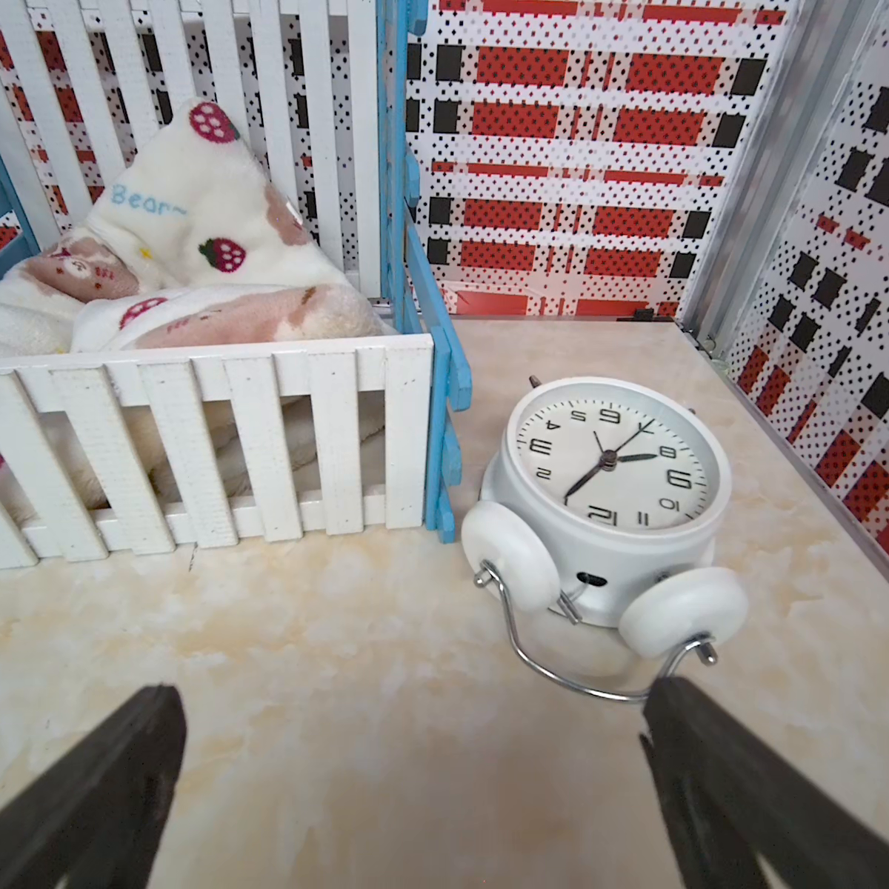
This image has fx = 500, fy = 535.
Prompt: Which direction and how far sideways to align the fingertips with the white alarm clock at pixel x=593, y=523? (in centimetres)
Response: 7.4 centimetres right

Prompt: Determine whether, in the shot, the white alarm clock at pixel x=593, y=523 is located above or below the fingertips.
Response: above

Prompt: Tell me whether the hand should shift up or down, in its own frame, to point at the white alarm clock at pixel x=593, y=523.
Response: down

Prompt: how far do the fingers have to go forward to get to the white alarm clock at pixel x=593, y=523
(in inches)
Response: 4.1 inches

